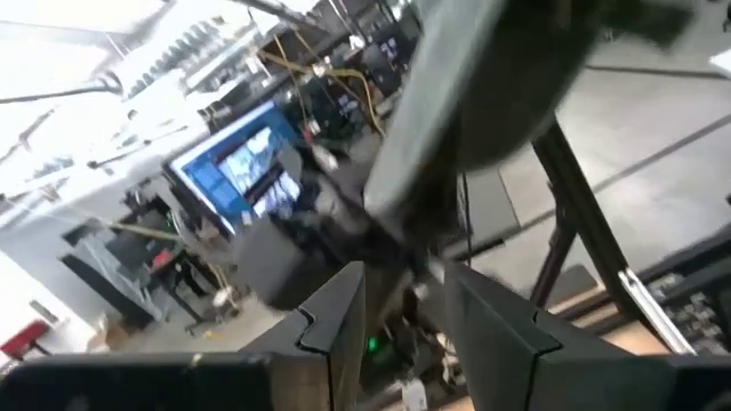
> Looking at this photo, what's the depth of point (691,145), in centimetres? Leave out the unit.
209.9
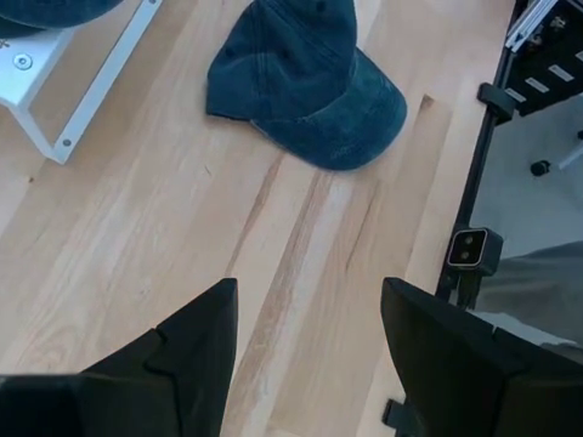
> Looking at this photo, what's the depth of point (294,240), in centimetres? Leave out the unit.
40.6
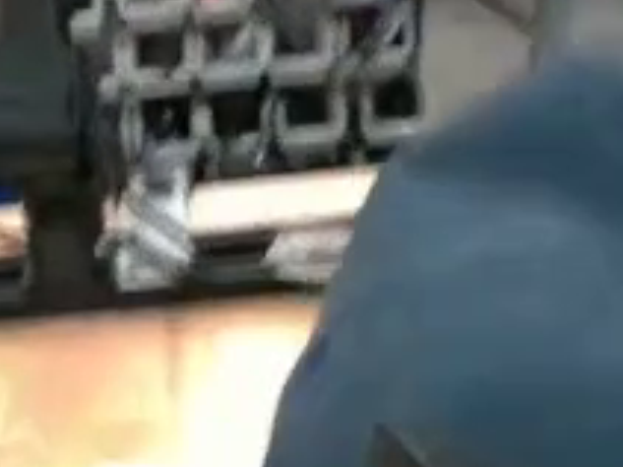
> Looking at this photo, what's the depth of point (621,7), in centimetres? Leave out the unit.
390.2
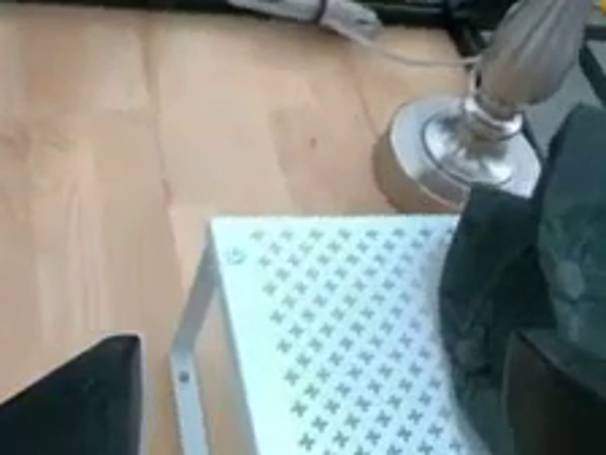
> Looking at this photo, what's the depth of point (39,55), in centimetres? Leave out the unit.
67.1
